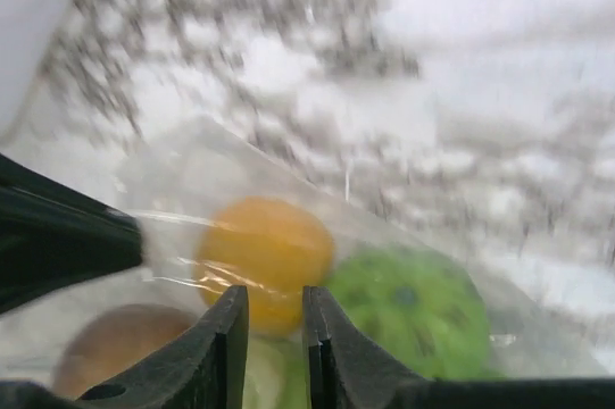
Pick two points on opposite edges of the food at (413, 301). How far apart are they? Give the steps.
Actual size ~ 6.5 cm
Opposite edges: (353, 255), (489, 359)
Apparent size = sqrt((489 - 353)**2 + (359 - 255)**2) = 171 px
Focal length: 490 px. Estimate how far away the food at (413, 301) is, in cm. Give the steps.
Depth = focal length * actual size / apparent size = 490 * 6.5 / 171 = 18.6 cm
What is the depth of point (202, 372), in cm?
8.4
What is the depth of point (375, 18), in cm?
30.6
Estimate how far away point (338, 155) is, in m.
0.298
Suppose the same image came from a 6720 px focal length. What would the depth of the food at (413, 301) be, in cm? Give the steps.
Depth = focal length * actual size / apparent size = 6720 * 6.5 / 171 = 255.4 cm
